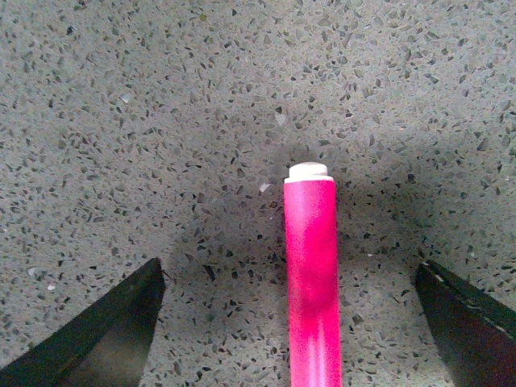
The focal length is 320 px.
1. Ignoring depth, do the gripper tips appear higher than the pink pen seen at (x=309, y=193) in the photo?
No.
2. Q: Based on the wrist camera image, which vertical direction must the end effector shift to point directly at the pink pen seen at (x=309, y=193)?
The gripper should go up.
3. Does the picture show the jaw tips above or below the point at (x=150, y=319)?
In the picture, the jaw tips are above the point at (x=150, y=319).
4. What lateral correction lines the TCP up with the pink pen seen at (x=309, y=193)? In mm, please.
6mm right or so.
